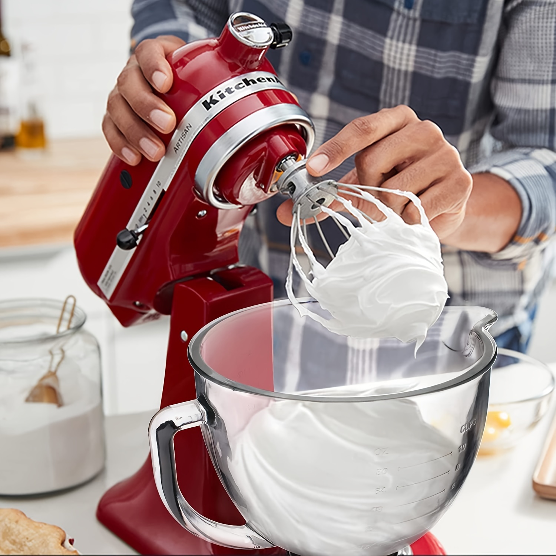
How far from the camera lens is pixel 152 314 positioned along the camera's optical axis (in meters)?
0.73

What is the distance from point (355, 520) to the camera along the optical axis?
1.48ft

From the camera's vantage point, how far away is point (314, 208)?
535mm

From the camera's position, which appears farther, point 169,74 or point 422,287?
point 169,74

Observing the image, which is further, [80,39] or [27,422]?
[80,39]

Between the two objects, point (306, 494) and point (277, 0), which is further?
point (277, 0)

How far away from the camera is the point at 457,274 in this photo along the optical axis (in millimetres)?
1093

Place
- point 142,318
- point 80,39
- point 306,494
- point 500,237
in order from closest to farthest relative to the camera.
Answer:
1. point 306,494
2. point 142,318
3. point 500,237
4. point 80,39

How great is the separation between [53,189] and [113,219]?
1.14 meters

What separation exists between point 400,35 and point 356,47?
0.07m

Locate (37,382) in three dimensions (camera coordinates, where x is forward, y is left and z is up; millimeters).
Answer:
(709, 234, -102)

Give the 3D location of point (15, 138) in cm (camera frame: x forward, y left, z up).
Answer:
(208, 75, 40)

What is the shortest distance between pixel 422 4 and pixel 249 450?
28.0 inches

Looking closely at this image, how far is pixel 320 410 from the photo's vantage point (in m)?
0.42

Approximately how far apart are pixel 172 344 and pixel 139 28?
0.58m

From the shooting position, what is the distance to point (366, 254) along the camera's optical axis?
1.58ft

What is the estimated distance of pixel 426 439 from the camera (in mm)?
448

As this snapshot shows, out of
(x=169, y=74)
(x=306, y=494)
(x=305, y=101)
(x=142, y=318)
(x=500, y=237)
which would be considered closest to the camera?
(x=306, y=494)

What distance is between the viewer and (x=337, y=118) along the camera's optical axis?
41.4 inches

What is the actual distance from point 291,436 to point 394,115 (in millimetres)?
307

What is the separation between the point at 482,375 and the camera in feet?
1.49

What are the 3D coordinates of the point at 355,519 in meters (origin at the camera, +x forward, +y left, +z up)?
(0.45, -0.05, -0.15)

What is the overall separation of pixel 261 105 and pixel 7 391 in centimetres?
37
